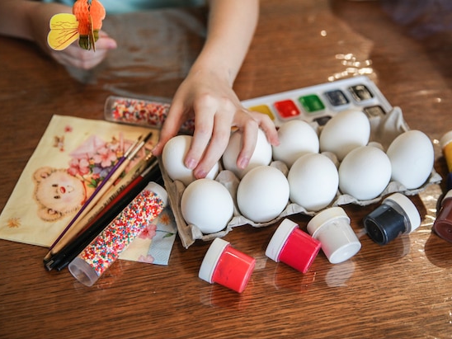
Would the plastic tube of sprinkles @ (119, 234) be more than 30 cm from the camera in this shot?
=> Yes.
whats closer to the camera the cardboard egg tray or the white egg @ (262, 194)
=> The white egg.
Calculate the distance from the plastic tube of sprinkles @ (119, 234) to point (37, 122). (Unit: centimetres)
=> Around 17.9 cm.
Depth estimate for the plastic paint palette @ (322, 101), please. (Unit: centimetres)
=> Around 72.3 cm.
Of point (132, 46) and point (123, 234), which is a longer way from the camera?
=> Point (132, 46).
